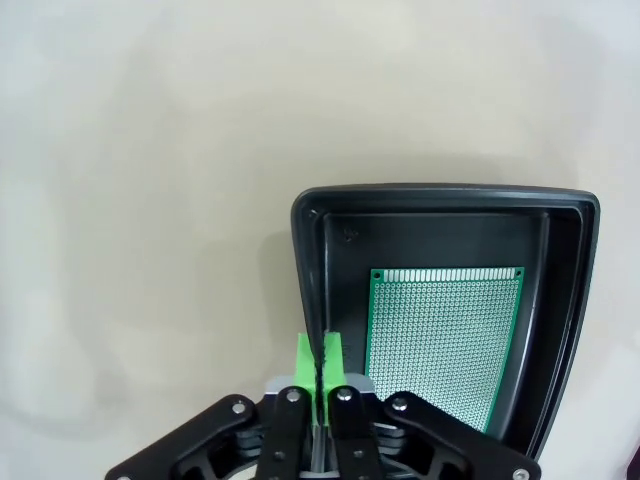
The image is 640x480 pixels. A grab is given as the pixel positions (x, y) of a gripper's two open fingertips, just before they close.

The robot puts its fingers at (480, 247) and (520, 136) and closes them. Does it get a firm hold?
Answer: Yes

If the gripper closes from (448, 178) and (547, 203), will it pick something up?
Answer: No

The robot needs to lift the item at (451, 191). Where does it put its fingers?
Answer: [[462, 227], [464, 156]]

